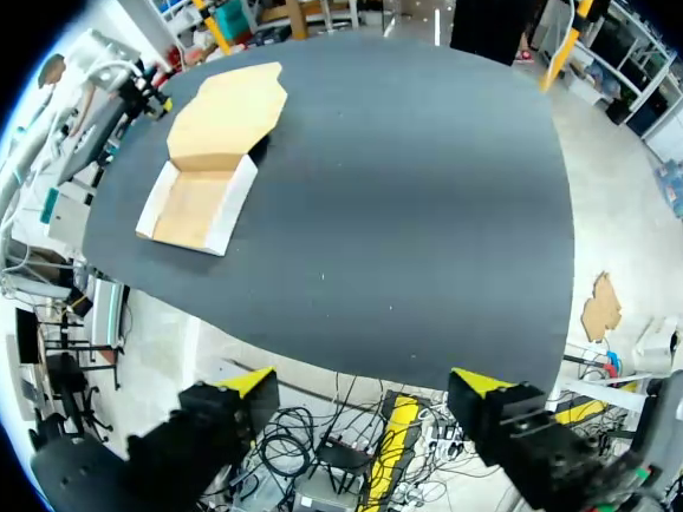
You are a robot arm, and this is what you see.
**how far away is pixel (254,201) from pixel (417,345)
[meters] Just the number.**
0.291

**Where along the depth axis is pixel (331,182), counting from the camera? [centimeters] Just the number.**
32.6

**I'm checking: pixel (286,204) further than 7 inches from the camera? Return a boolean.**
true

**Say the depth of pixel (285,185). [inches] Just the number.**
13.3

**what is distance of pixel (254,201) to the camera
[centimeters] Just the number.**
33.9

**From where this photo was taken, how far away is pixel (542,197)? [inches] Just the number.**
10.8

